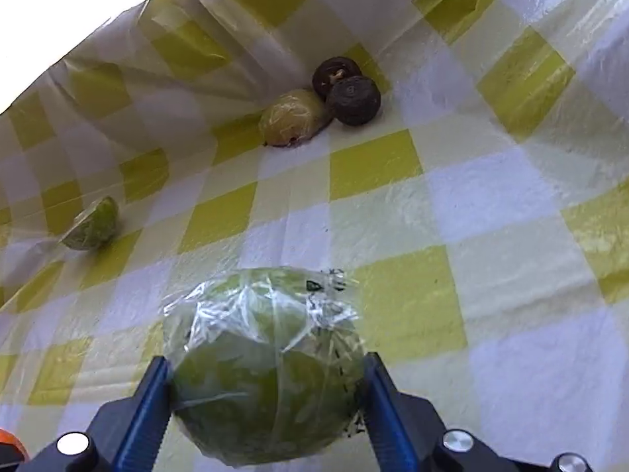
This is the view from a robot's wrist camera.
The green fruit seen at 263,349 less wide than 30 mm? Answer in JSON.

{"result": false}

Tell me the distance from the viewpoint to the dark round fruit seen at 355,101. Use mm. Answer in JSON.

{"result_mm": 271}

